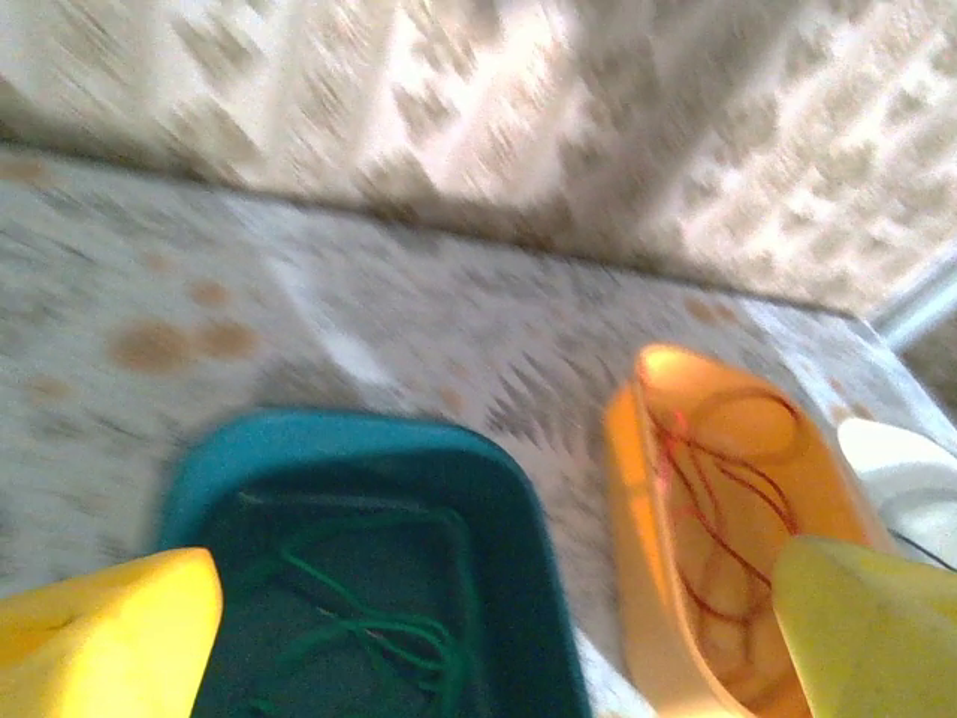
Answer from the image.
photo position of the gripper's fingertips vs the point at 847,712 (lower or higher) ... higher
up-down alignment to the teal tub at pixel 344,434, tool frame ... 7.5 cm down
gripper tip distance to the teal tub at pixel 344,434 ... 18.5 cm
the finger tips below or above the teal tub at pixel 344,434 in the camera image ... below
